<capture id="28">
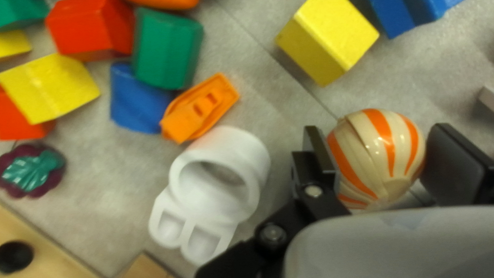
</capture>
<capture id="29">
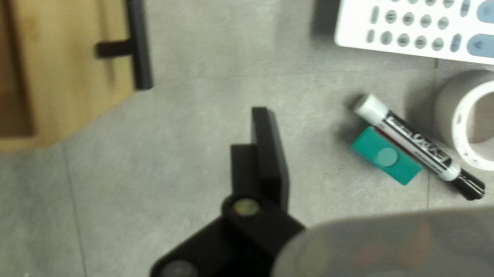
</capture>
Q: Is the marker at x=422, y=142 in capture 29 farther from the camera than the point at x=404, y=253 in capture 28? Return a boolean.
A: true
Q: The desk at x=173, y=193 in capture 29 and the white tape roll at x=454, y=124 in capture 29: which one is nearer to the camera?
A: white tape roll
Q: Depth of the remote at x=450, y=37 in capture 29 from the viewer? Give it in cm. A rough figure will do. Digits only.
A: 31
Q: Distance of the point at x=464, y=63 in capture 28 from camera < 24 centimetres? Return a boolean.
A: true
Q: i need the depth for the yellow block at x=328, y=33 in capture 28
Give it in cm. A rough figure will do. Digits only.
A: 16
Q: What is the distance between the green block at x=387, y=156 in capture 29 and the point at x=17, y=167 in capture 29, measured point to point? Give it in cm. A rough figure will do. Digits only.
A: 32
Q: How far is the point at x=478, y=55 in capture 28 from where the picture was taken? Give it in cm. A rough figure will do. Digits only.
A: 17
